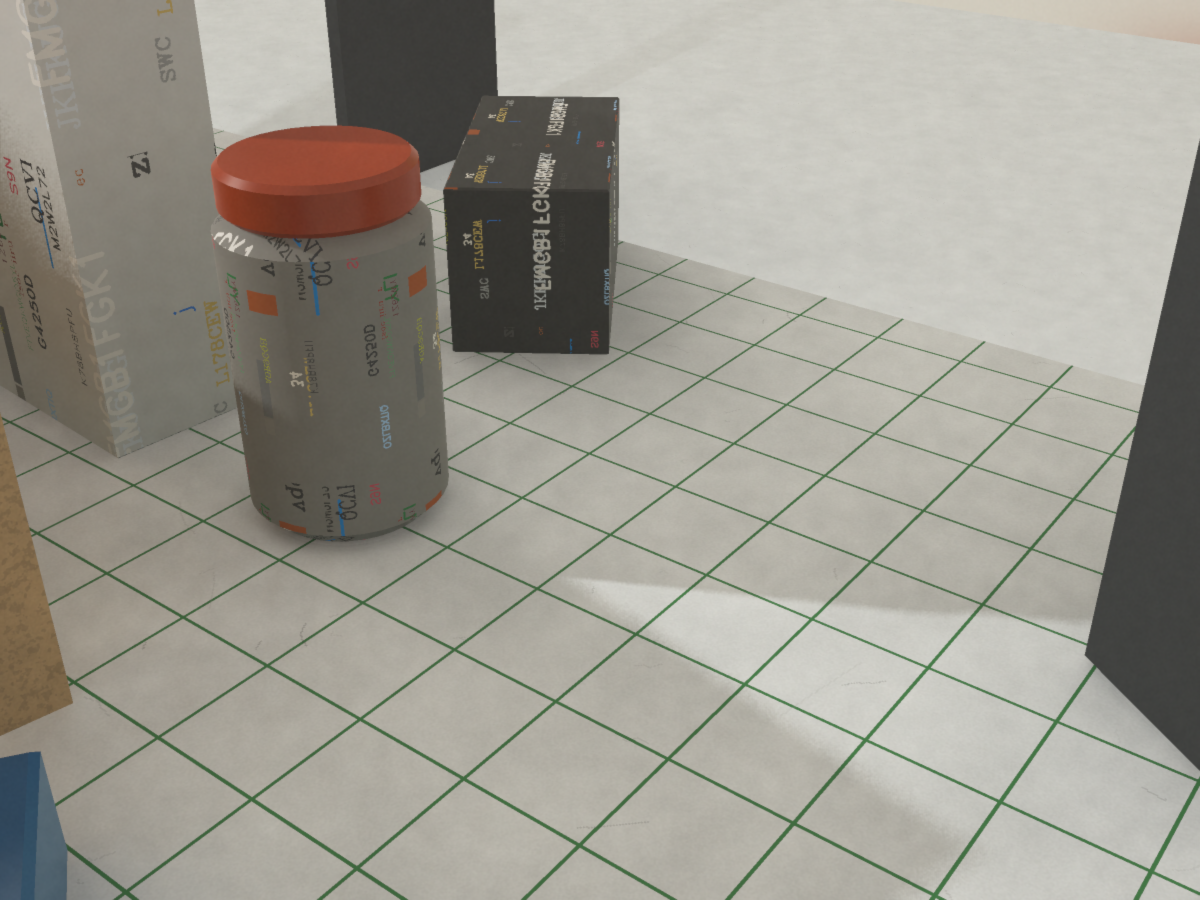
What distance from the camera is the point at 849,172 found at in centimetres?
311.8

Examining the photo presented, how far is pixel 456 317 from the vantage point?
53.2 centimetres

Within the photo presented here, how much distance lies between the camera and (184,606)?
1.299ft

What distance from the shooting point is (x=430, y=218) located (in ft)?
1.313

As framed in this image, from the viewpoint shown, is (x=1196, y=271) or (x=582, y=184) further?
(x=582, y=184)

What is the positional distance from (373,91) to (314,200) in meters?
2.681

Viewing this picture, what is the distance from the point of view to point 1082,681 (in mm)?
367

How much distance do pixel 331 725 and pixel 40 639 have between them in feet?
0.249

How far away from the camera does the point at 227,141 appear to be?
0.775 m

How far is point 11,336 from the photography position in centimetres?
48.9

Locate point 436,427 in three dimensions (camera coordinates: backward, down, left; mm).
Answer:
(-423, -7, 51)

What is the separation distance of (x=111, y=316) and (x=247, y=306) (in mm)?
87

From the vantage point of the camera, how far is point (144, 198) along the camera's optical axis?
1.450 feet

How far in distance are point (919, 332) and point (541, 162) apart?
0.547 feet

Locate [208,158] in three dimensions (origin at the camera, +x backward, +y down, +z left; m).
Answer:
(-0.455, -0.097, 0.130)

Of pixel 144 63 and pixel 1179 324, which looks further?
pixel 144 63

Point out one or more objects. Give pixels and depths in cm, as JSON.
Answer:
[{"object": "box", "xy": [534, 226], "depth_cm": 51.2}]

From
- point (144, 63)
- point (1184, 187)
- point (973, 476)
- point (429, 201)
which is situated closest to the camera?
point (144, 63)
